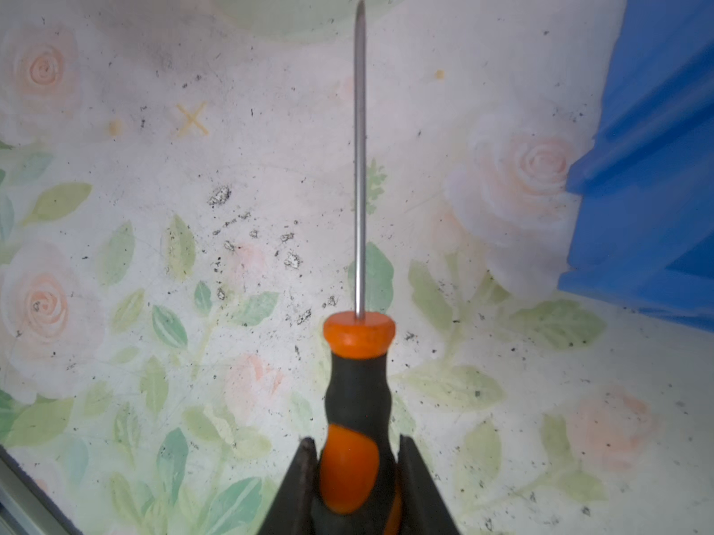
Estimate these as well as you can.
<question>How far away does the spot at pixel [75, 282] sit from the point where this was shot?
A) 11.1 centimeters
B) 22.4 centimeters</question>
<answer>B</answer>
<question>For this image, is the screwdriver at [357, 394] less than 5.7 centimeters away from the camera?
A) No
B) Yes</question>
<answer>A</answer>
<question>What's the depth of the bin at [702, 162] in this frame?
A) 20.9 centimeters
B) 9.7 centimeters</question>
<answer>B</answer>
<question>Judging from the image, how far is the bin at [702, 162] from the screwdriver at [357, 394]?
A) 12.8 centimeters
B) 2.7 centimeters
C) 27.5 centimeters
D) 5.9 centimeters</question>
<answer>A</answer>
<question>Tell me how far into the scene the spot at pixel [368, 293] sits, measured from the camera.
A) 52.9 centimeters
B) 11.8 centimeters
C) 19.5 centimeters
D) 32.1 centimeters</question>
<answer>C</answer>
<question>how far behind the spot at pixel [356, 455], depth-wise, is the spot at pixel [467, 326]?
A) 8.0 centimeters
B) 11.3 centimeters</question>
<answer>B</answer>
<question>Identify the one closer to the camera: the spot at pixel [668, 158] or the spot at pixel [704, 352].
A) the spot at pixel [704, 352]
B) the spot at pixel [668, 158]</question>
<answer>B</answer>
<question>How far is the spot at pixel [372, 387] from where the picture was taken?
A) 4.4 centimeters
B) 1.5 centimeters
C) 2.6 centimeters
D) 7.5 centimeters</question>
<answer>D</answer>
